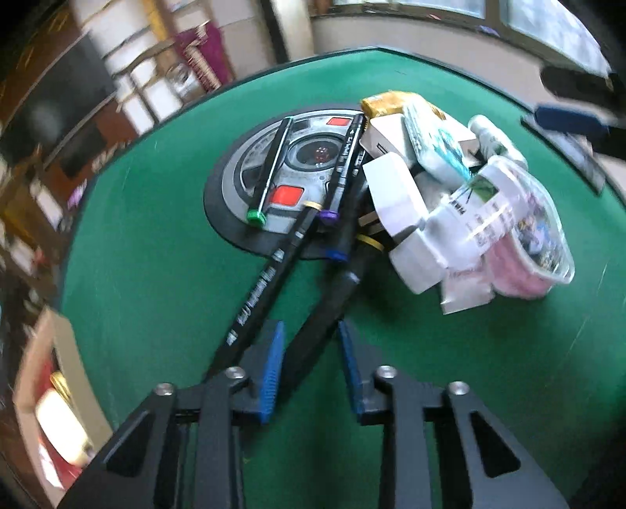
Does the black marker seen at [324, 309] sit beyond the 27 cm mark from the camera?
no
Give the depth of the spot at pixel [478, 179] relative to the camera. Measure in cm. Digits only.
9.1
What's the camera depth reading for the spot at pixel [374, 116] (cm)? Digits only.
18.5
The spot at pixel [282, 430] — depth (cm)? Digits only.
10.4
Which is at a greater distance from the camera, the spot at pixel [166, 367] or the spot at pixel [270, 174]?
spot at pixel [270, 174]
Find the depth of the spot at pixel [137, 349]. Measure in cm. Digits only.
14.1
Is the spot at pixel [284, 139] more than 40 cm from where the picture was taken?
no
